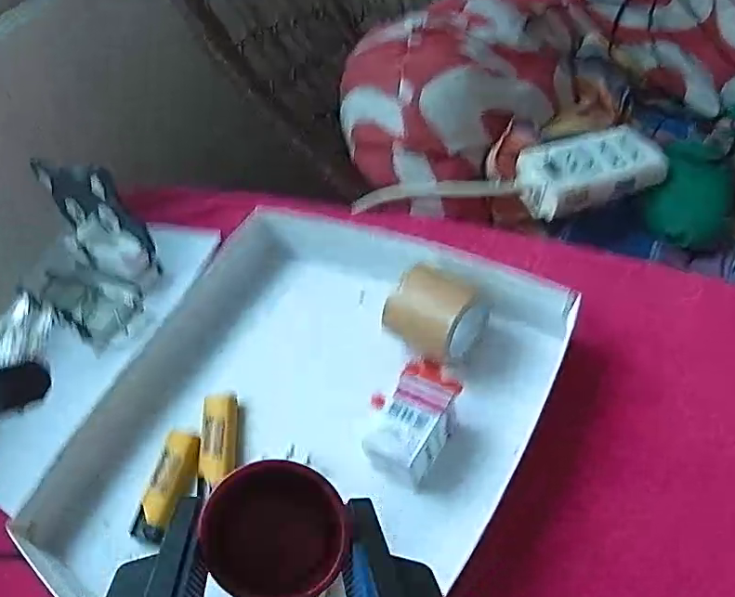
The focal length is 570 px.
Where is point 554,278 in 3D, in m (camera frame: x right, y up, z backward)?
(0.132, 0.016, -0.389)

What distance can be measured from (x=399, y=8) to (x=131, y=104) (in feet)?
1.102

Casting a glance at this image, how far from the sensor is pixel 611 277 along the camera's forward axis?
0.378 meters

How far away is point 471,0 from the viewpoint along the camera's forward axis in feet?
1.794

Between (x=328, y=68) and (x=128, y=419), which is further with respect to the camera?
(x=328, y=68)

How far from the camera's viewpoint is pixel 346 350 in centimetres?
38.2

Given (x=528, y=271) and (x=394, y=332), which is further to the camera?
(x=528, y=271)

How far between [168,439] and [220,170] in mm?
469

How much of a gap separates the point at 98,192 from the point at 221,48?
161 mm

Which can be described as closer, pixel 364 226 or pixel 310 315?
pixel 310 315

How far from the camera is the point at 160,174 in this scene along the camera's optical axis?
25.38 inches

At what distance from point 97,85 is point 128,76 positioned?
0.045m

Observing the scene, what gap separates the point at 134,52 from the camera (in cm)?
57.9

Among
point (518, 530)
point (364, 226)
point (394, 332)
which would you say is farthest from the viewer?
point (364, 226)

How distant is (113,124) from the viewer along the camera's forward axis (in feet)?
1.880

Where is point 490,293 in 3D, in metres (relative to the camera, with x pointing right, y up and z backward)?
(0.079, 0.004, -0.363)

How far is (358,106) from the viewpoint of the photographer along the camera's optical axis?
0.474 meters

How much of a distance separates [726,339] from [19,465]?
0.520m

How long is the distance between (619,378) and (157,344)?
1.012 feet

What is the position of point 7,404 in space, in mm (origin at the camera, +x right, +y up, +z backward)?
(-122, -34, -165)

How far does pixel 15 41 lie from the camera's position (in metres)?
0.448

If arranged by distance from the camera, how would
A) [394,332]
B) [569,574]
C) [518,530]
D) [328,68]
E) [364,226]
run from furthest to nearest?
1. [328,68]
2. [364,226]
3. [394,332]
4. [518,530]
5. [569,574]

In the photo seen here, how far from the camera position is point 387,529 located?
29.6 centimetres
